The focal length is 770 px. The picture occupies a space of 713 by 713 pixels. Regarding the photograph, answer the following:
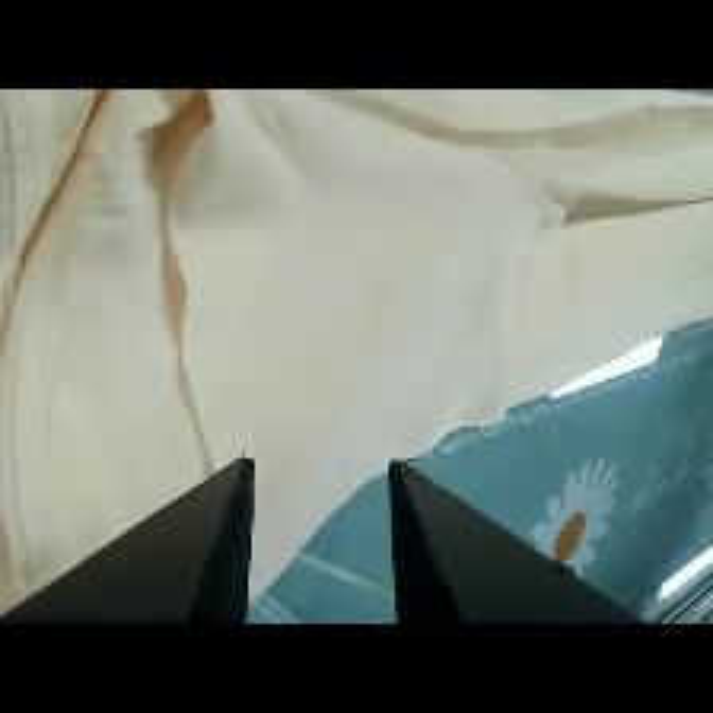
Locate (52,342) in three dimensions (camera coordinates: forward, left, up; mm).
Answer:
(216, 79, 8)

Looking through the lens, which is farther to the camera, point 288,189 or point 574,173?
point 574,173

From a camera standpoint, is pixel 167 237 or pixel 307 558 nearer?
pixel 167 237

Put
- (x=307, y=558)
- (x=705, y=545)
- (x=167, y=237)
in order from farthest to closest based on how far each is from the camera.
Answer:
(x=705, y=545) > (x=307, y=558) > (x=167, y=237)

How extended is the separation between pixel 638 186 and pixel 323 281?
230 mm

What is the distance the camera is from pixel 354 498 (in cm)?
33.7

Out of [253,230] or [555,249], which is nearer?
[253,230]

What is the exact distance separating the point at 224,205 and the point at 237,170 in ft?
0.038

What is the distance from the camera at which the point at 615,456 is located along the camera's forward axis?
0.526 meters

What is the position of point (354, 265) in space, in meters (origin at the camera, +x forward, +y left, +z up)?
(0.289, -0.009, 0.039)

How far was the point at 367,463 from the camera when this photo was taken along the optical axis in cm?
33.5

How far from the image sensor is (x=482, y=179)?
12.78 inches

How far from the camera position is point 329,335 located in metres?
0.293

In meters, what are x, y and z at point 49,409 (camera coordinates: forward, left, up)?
(0.223, 0.082, -0.012)

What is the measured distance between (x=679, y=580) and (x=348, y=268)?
0.605 metres

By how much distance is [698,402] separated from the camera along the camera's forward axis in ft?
1.977

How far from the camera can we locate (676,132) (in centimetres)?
42.7

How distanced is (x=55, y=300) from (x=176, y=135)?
0.194 ft

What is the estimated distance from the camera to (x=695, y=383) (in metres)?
0.584

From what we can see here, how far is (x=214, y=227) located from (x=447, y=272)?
0.124 metres

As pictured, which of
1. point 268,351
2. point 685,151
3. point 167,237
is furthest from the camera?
point 685,151

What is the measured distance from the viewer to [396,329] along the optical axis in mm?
319

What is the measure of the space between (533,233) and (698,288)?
0.223 meters
